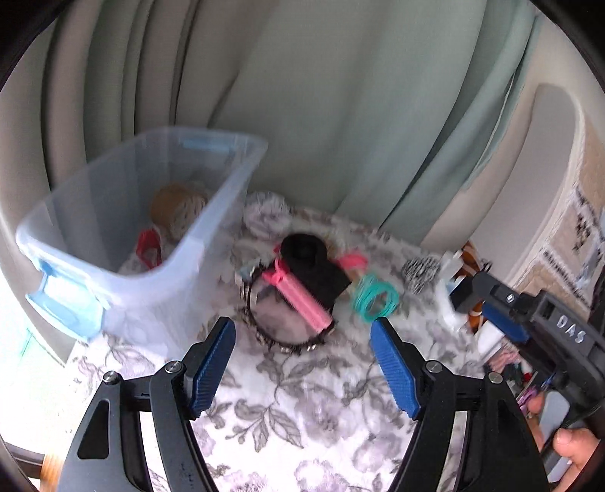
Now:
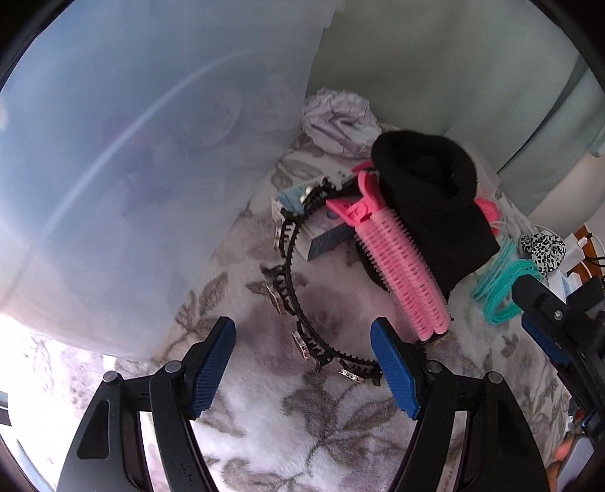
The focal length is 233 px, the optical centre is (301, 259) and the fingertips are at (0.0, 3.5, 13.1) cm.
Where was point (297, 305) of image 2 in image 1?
[255, 322]
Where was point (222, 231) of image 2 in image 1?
[211, 292]
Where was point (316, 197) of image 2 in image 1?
[257, 271]
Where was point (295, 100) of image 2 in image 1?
[239, 210]
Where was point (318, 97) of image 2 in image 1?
[253, 204]
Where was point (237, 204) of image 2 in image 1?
[215, 276]
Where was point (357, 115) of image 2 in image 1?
[276, 212]
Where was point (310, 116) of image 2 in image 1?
[248, 216]
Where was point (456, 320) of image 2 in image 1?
[341, 322]
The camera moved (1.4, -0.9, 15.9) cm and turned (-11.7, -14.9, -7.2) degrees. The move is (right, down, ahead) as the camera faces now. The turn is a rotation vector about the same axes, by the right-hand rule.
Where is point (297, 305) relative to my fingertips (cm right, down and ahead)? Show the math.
Match in image 1: (255, 322)
Lens distortion: too large to triangulate
Depth ≈ 11.9 cm
Right of the camera = (x − centre x) × depth ÷ focal length = (297 − 301) × 11.9 ÷ 233 = -0.2 cm
Down from the camera = (y − centre y) × depth ÷ focal length = (305 − 259) × 11.9 ÷ 233 = 2.3 cm
Offset = (right, down, depth) − fingertips = (-0.2, 2.3, 11.9) − (0.0, 3.5, 13.1) = (-0.2, -1.2, -1.2) cm
Between the fingers? maybe
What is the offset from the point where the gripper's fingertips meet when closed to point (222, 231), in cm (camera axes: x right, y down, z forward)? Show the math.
Match in image 1: (211, 292)
Lens distortion: too large to triangulate
Depth ≈ 15.1 cm
Right of the camera ≈ -5.3 cm
Down from the camera ≈ -1.9 cm
Offset = (right, down, depth) − fingertips = (-5.3, -1.9, 15.1) − (0.0, 3.5, 13.1) = (-5.3, -5.4, 2.0) cm
Between the fingers? no
